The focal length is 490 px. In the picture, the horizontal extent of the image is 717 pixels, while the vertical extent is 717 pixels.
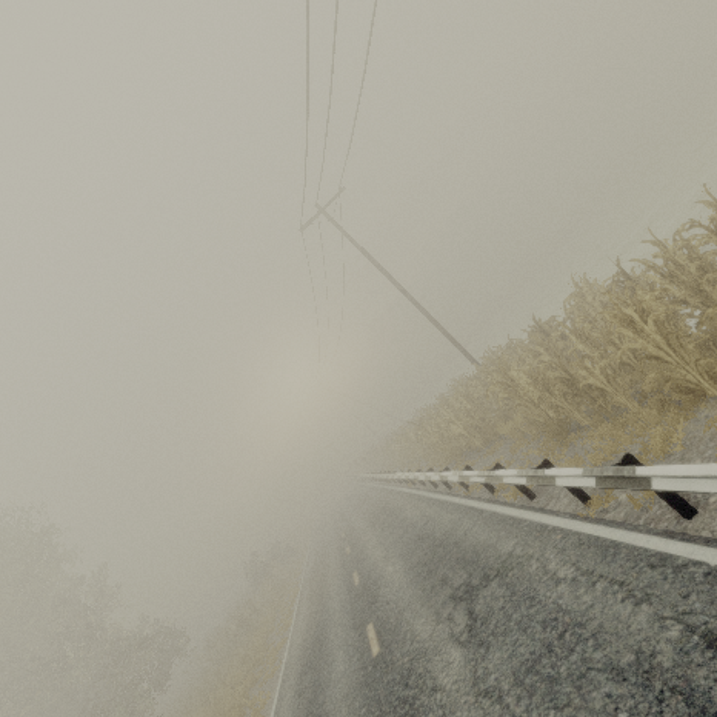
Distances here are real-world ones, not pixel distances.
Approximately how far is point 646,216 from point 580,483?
97.1ft

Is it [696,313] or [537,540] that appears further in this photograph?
[696,313]

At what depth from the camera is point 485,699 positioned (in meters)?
5.14

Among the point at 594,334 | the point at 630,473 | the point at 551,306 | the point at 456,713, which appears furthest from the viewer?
the point at 551,306

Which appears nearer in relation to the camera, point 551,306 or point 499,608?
point 499,608

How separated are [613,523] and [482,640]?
2242 mm

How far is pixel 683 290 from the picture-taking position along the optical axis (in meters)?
8.08

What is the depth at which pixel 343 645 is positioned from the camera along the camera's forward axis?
1080 centimetres

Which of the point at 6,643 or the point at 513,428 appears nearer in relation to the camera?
the point at 513,428

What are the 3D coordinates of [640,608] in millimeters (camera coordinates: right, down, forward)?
(2619, 2344, 4498)

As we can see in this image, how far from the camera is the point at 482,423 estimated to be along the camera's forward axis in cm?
1560

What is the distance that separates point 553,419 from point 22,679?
32.0 m

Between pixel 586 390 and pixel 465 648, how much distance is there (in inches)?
209

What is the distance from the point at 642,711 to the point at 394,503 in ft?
56.9

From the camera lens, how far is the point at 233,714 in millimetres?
14488

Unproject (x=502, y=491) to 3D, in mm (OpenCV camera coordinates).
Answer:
(3212, 3038, 10952)

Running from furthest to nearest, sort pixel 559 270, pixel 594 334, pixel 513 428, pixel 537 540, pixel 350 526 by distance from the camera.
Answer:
pixel 559 270 > pixel 350 526 > pixel 513 428 > pixel 594 334 > pixel 537 540

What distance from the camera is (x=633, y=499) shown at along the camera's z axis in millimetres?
6121

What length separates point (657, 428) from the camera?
7.00 meters

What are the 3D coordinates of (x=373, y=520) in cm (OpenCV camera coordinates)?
(64, 738, 2157)

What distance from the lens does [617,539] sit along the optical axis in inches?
226
